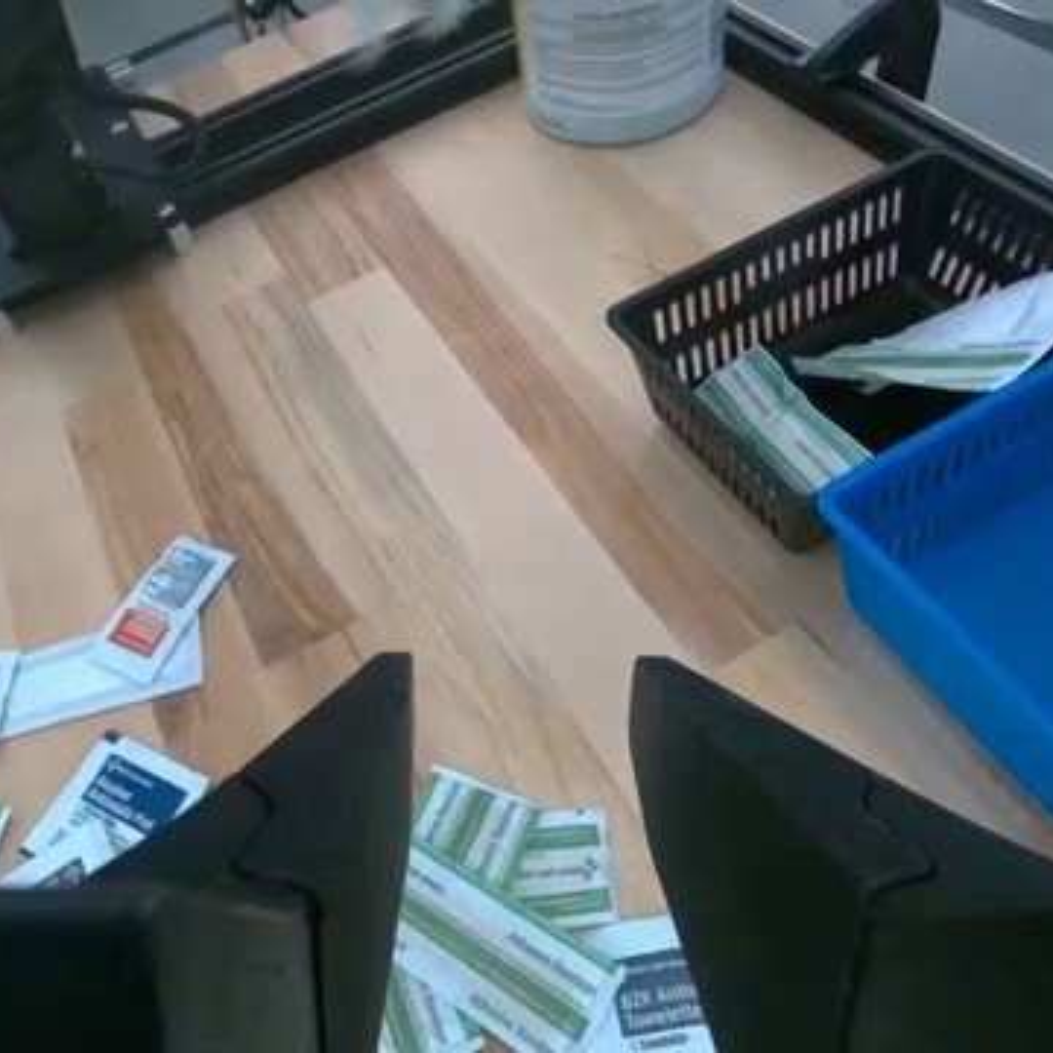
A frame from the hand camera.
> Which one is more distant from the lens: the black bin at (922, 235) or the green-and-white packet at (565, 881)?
the black bin
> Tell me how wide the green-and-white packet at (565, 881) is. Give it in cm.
2.8 cm
